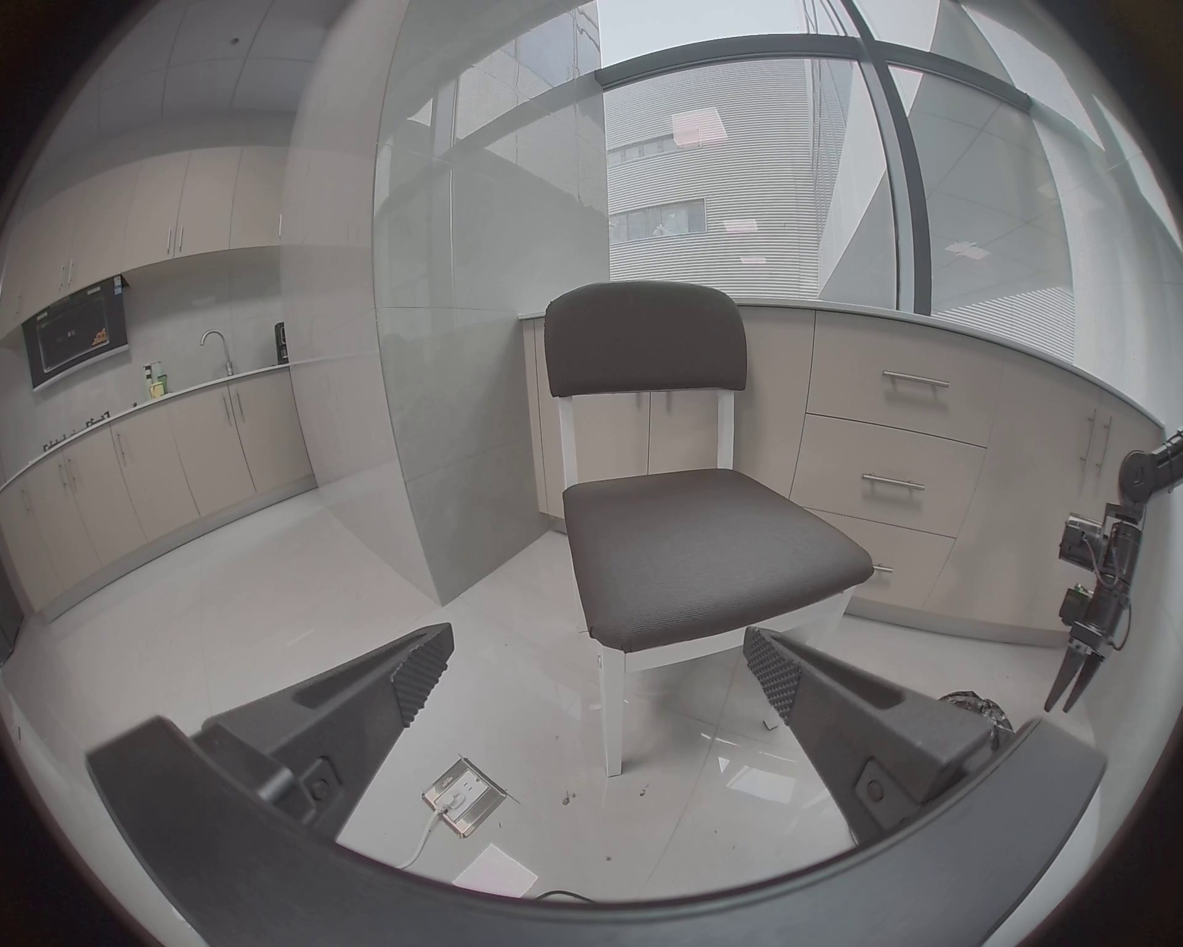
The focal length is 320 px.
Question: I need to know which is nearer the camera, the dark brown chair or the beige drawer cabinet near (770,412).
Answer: the dark brown chair

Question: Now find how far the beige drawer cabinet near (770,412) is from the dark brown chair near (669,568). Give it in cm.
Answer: about 51.6 cm

